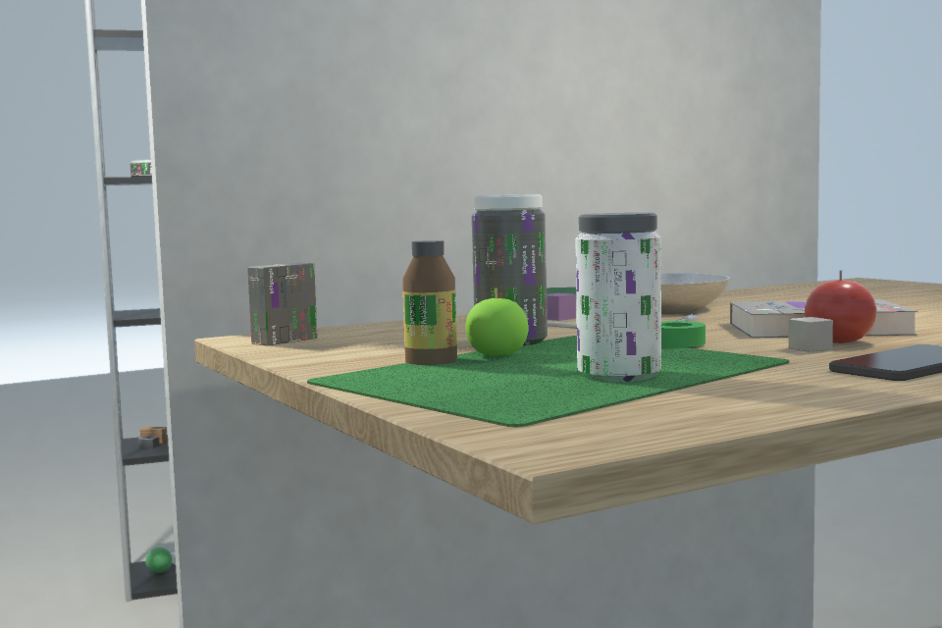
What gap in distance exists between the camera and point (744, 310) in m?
1.129

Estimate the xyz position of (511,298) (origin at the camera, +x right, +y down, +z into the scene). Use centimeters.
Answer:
(4.1, -1.5, 105.5)

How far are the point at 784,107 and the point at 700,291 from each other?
2.067 feet

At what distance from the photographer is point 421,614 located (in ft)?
4.910

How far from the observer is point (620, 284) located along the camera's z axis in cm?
84.3

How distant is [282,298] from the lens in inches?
44.86

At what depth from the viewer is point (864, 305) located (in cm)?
101.5

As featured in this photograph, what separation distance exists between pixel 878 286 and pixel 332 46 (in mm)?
891

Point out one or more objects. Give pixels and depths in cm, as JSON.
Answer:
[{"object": "bottle", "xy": [429, 306], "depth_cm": 95.9}]

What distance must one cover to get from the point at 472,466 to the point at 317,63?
2.749 ft

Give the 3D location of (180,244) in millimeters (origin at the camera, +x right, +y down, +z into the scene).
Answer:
(-356, -85, 1280)

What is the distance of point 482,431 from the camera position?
70.5 centimetres

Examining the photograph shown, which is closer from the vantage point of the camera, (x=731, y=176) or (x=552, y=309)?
(x=552, y=309)

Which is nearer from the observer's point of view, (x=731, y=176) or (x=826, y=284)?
(x=826, y=284)

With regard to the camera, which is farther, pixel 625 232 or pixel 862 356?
pixel 862 356

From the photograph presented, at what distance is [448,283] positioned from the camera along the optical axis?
38.00 inches

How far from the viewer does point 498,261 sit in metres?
1.053

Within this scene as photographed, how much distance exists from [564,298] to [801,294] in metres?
0.420
